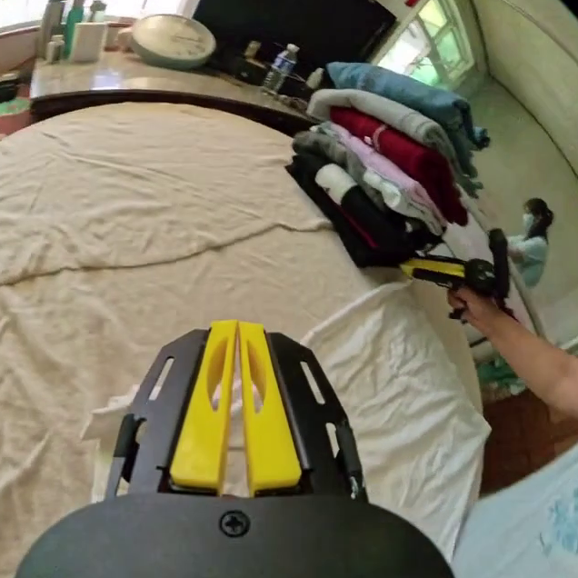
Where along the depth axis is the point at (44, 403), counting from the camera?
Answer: about 12.2 centimeters
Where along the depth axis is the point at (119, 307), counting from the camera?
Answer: about 20.5 centimeters
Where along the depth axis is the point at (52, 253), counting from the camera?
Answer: about 18.7 centimeters
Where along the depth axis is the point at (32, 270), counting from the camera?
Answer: about 16.5 centimeters
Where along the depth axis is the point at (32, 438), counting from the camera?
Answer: about 10.2 centimeters
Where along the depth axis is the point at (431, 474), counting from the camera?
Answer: about 32.2 centimeters
